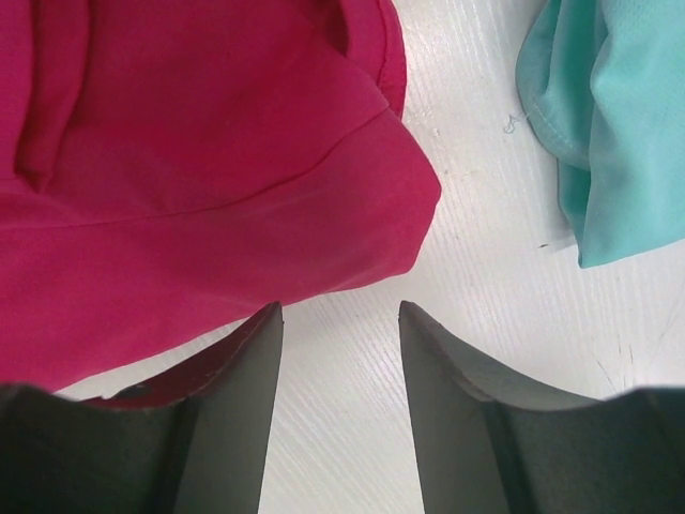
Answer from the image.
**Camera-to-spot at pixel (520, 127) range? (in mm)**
Around 183 millimetres

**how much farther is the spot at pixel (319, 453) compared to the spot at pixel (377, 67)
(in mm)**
Around 93 millimetres

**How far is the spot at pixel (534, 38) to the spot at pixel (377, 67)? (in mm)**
Around 66 millimetres

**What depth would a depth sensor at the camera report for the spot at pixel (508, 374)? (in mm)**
Around 85 millimetres

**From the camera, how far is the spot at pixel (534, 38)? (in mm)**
Around 164 millimetres

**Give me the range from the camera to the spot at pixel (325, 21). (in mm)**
Around 143 millimetres

